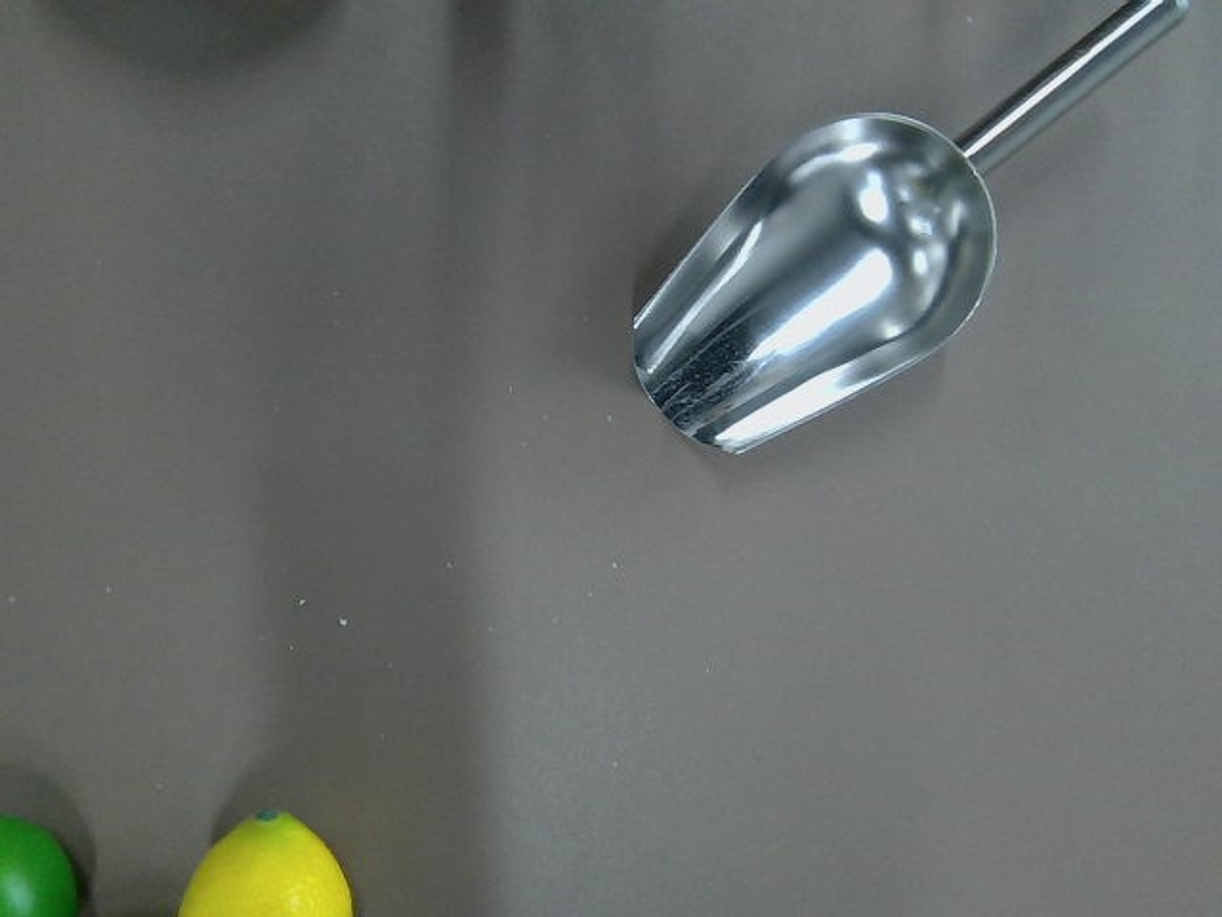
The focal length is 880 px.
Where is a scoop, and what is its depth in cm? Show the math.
Position in the image: (823, 277)
Opposite edges: (837, 120), (990, 273)
Apparent size = sqrt((990 - 837)^2 + (273 - 120)^2) = 216 px
Actual size: about 8.1 cm
Distance = focal length * actual size / apparent size = 880 * 8.1 / 216 = 33.0 cm
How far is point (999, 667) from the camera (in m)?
0.383
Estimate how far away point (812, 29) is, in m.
0.370
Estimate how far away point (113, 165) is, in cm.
36.6
